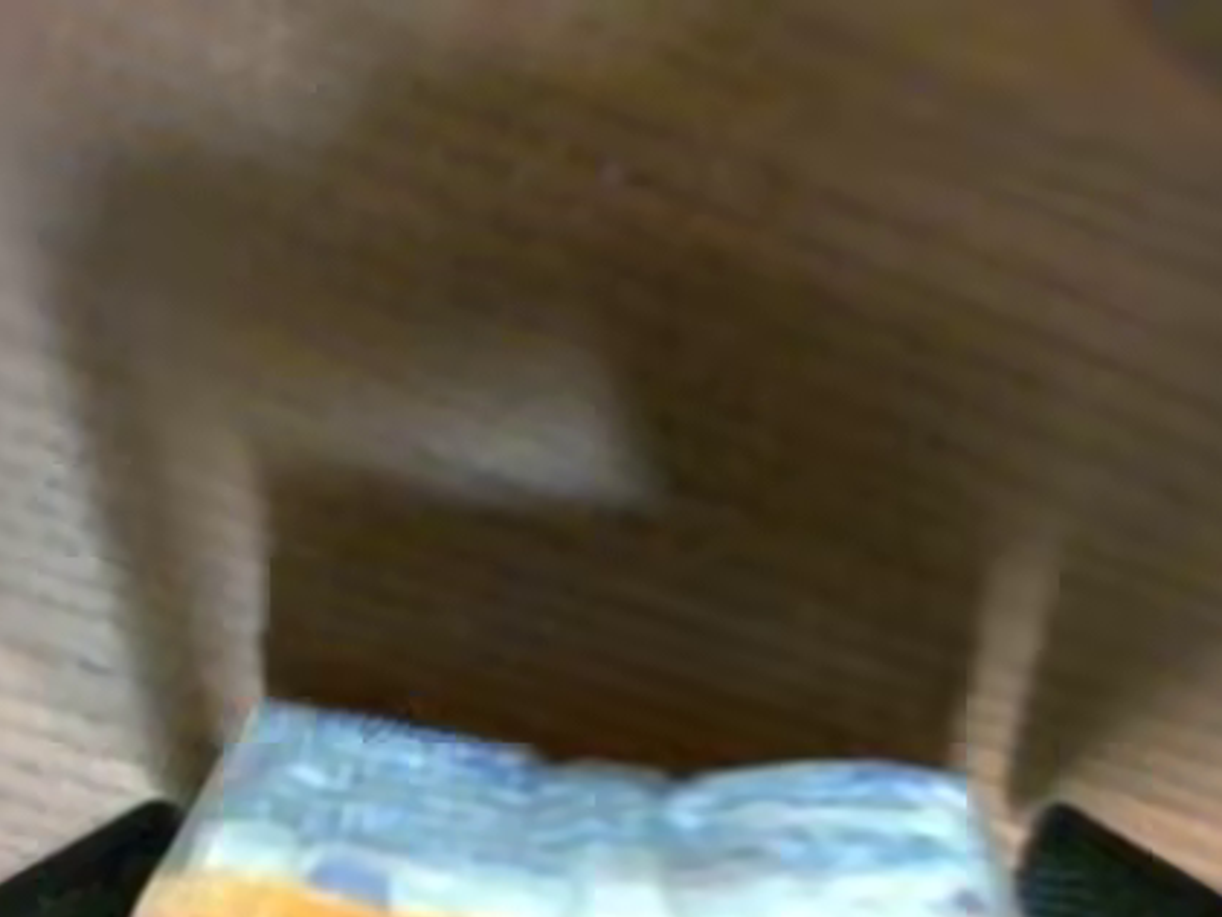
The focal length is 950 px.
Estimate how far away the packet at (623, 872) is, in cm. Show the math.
True size: about 7.1 cm
Endpoints: (158, 872), (1005, 872)
Size in the image = 1005 - 158 = 847 px
Distance = focal length * true size / size in the image = 950 * 7.1 / 847 = 8.0 cm
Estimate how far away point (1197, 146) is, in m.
0.076
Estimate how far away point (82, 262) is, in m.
0.078
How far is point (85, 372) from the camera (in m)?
0.081
